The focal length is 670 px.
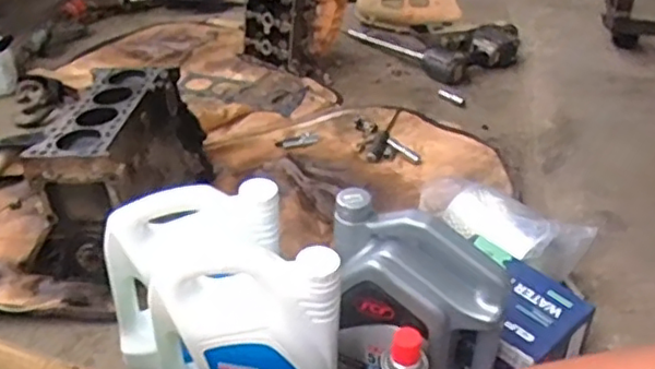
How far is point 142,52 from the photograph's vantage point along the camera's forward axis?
188.5 centimetres

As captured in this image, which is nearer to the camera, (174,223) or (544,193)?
(174,223)

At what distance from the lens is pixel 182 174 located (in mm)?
1231

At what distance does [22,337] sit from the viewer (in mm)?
1018

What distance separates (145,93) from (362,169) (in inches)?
18.49

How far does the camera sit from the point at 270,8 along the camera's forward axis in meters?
1.755

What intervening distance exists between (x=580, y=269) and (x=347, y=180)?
0.473 metres

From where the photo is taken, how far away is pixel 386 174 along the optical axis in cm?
138.8

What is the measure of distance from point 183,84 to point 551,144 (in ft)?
2.949

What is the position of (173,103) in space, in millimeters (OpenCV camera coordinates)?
(-287, -151, 1248)

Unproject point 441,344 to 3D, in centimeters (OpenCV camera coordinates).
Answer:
(14.0, 19.7, 82.8)

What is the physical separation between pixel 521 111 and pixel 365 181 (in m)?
0.494

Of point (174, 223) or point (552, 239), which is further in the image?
point (552, 239)

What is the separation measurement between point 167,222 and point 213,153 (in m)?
0.565

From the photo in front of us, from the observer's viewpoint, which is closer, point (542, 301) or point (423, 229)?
point (423, 229)

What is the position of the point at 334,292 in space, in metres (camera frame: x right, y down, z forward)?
(0.008, 0.120, 0.749)

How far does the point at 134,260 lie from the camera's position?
85.0 cm

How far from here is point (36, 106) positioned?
1578 millimetres

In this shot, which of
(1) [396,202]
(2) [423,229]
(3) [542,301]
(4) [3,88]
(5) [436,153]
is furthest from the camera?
(4) [3,88]

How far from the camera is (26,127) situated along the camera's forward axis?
58.31 inches

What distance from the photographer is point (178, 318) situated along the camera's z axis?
2.522 feet

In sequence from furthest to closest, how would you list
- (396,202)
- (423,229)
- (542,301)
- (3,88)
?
(3,88) → (396,202) → (542,301) → (423,229)

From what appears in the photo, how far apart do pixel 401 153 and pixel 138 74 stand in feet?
1.843
